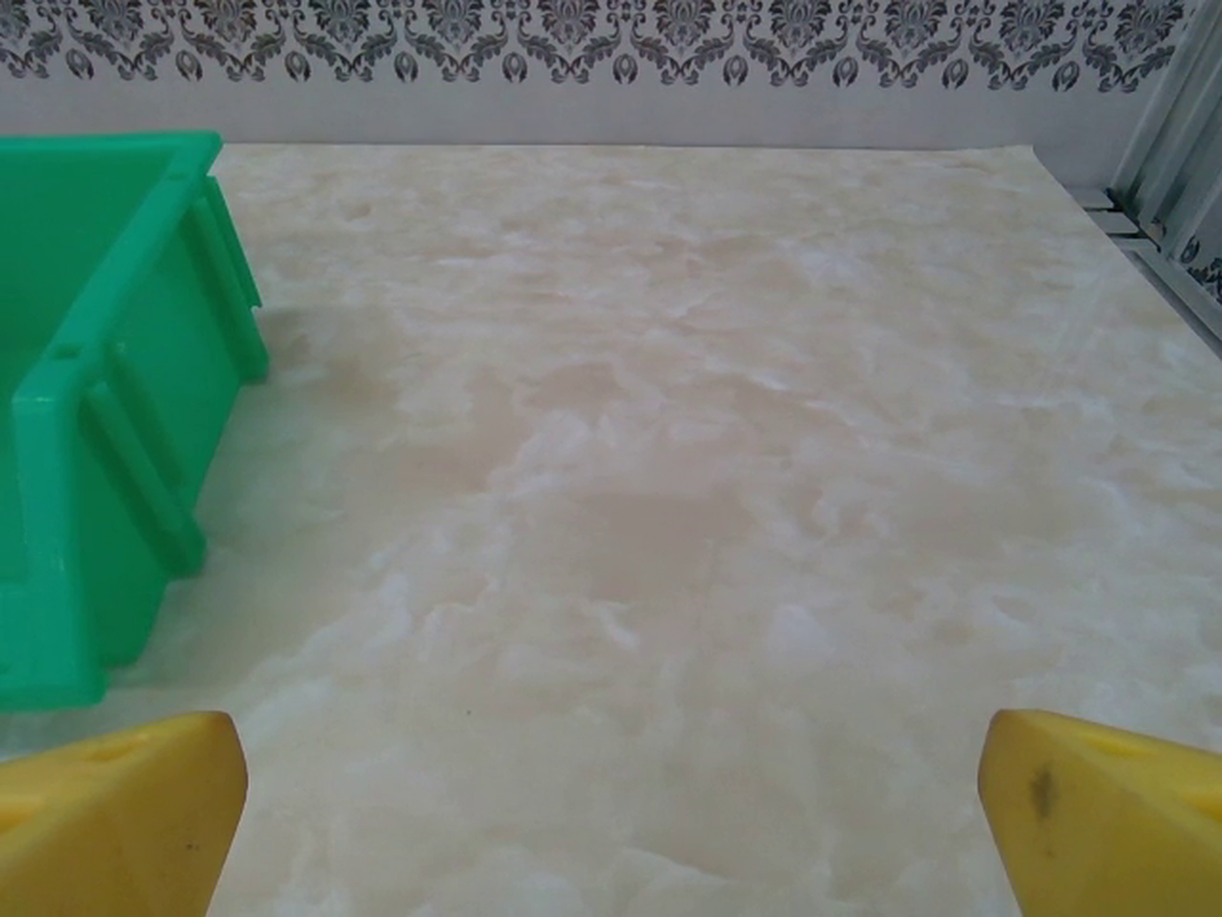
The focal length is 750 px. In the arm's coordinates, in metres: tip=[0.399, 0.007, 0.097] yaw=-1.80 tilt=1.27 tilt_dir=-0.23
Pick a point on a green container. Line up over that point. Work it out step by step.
Green container: at (94, 421)
Going straight down, the gripper lands: below the picture
Gap right in the picture ≈ -0.115 m
Gap up in the picture ≈ 0.084 m
Picture right, in the arm's axes = (cos(yaw), sin(yaw)) = (cos(-1.80), sin(-1.80)) = (-0.227, -0.974)
Picture up, in the arm's axes = (-sin(yaw), cos(yaw)) = (0.974, -0.227)
Move = gap right × picture right + gap up × picture up = -0.115 × (-0.227, -0.974) + 0.084 × (0.974, -0.227) = (0.108, 0.093) m
Target = tip + move = (0.399, 0.007) + (0.108, 0.093) = (0.507, 0.100) m
Distance to move = √(0.108² + 0.093²) = 0.143 m
Lined up before the move (within 0.02 m)? 0.143 ≥ 0.02, so no
